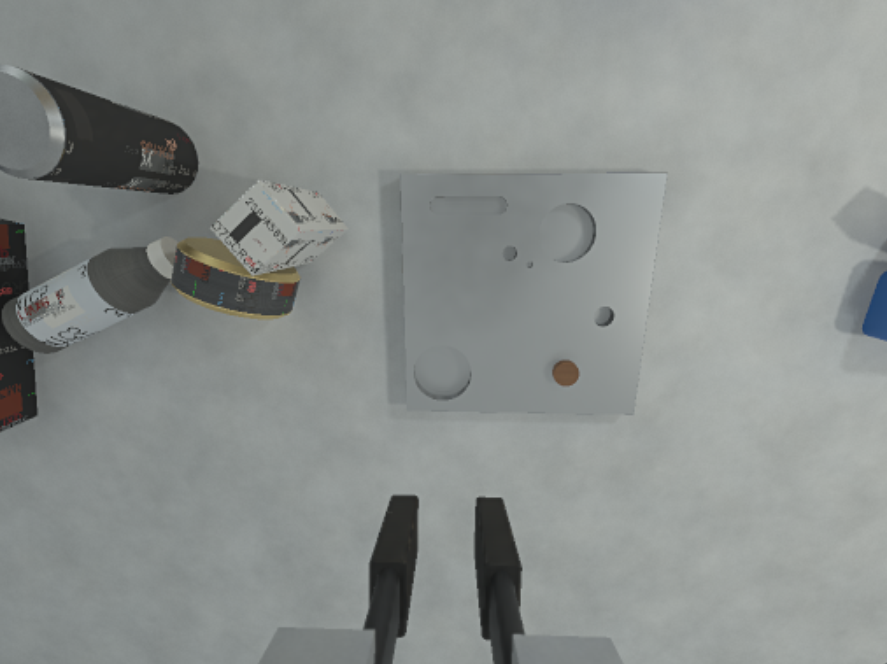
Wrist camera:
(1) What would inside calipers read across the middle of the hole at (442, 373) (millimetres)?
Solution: 49
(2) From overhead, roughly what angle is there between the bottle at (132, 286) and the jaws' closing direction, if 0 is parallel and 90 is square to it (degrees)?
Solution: 25
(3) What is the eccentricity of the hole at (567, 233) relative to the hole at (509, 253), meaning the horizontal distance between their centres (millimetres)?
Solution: 46
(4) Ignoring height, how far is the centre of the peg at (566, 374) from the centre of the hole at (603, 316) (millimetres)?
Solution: 54
